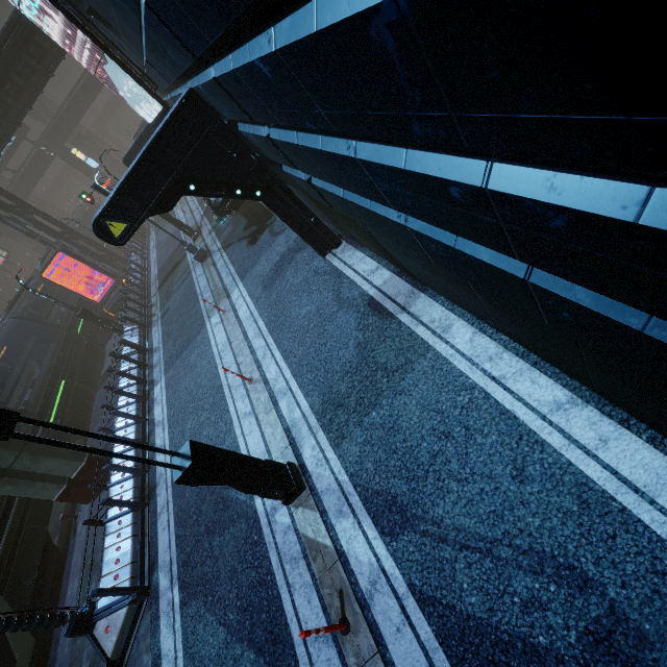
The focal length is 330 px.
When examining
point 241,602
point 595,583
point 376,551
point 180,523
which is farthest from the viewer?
point 180,523

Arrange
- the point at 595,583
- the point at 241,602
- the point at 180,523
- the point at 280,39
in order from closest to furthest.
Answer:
1. the point at 280,39
2. the point at 595,583
3. the point at 241,602
4. the point at 180,523

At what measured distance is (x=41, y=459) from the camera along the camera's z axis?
10.7 m

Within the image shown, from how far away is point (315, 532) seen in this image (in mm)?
6004

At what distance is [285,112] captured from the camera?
3350 millimetres

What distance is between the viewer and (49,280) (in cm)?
2142

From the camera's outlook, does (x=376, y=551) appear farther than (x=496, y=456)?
Yes

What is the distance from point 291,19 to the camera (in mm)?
1992

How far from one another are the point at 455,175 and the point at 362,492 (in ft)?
17.5

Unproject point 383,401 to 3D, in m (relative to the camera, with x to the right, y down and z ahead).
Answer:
(0.94, 1.30, 6.36)

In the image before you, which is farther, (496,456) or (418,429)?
(418,429)

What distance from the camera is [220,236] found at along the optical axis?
17219 millimetres

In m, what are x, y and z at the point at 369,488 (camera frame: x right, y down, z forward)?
(0.62, 2.67, 5.75)

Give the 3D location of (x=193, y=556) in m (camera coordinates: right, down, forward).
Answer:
(-3.26, 5.18, 7.77)

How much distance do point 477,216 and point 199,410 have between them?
10413 millimetres

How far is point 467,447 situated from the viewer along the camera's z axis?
504 centimetres

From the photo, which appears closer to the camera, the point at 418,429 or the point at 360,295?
the point at 418,429

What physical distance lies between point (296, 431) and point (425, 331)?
3.59 meters

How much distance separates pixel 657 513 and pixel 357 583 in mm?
3996

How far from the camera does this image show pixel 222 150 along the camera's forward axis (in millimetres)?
7289

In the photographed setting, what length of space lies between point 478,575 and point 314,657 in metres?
2.94

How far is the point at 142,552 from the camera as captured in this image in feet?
29.2

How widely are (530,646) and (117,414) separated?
509 inches
